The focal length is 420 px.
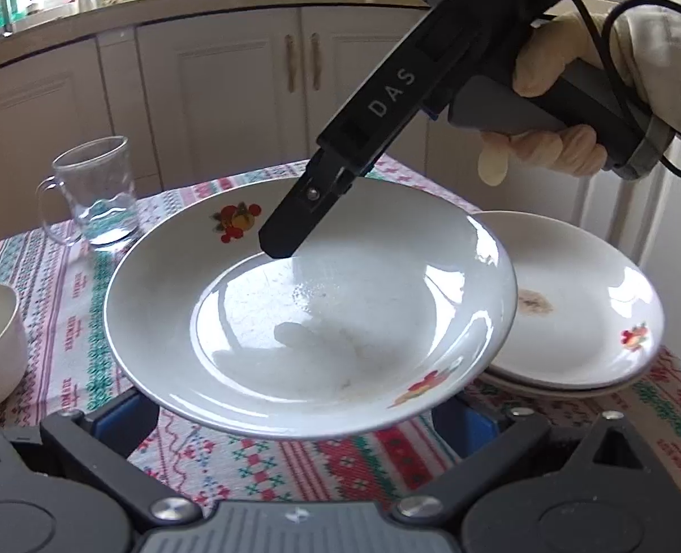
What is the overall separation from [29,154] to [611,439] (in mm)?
1050

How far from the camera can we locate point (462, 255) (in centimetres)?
19.6

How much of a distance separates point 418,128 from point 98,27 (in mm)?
894

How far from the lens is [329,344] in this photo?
17.6cm

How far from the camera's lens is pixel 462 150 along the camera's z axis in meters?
1.088

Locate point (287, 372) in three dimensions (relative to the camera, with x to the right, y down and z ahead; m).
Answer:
(-0.021, 0.038, 0.163)

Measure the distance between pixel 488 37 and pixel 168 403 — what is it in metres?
0.179

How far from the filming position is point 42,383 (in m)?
0.233

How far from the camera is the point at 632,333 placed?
9.08 inches

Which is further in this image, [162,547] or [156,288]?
[156,288]

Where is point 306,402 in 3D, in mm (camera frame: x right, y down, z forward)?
(-12, 47, 153)

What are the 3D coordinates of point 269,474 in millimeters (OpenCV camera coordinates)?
(-34, 98, 191)

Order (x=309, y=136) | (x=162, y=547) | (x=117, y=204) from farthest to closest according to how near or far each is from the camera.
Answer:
(x=309, y=136) → (x=117, y=204) → (x=162, y=547)

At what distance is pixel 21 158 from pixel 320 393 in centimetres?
96.0

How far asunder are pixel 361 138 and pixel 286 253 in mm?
62

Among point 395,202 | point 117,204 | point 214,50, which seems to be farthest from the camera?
point 214,50

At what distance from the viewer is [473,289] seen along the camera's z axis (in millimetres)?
181

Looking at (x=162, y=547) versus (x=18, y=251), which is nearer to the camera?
(x=162, y=547)

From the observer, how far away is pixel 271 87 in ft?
3.074

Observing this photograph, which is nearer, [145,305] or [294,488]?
[145,305]

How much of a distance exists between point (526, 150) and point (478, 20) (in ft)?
0.227

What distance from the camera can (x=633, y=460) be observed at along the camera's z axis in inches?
2.64

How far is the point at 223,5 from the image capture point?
2.442ft
